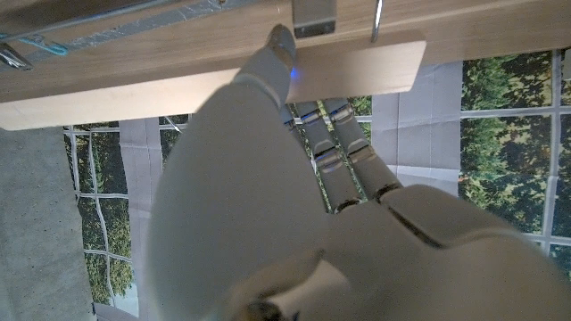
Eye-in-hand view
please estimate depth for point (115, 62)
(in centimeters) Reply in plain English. It's roughly 32.2 centimeters from the lens.
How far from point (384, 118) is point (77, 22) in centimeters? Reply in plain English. Approximately 46.4 centimeters.
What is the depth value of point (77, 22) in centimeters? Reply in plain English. 20.7 centimeters, roughly.
